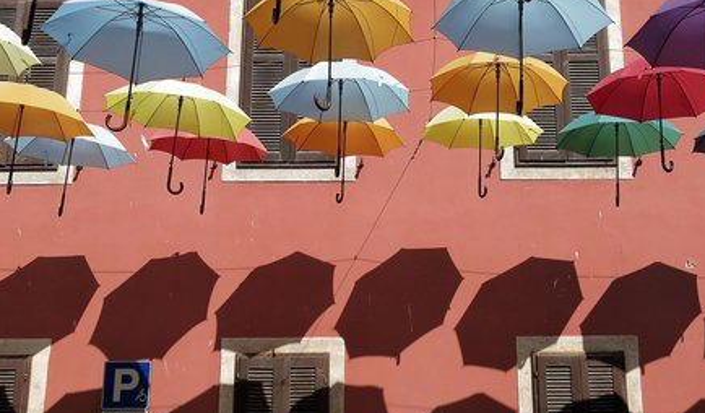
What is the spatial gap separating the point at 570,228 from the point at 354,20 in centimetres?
267

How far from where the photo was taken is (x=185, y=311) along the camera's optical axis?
28.0 feet

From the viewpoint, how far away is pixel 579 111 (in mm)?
9016

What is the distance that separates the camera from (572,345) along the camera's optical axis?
8.32 m

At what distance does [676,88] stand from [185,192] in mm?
4122

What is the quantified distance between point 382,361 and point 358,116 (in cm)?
202

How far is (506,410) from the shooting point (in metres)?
8.18

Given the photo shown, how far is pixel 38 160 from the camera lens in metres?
8.94

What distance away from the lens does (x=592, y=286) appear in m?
8.46

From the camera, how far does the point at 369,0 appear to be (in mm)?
7281

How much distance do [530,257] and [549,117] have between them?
4.35 ft

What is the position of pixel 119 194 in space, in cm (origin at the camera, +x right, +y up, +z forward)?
(-199, 10, 888)

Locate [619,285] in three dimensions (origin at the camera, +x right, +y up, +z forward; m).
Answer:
(2.23, -0.66, 8.46)

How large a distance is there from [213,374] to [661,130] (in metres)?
4.06

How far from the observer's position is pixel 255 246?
867cm

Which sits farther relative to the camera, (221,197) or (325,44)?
(221,197)

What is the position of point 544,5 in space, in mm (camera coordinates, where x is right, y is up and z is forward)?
(1354, 1411, 7136)

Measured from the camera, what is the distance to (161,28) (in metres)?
7.46

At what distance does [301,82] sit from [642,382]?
3.66m
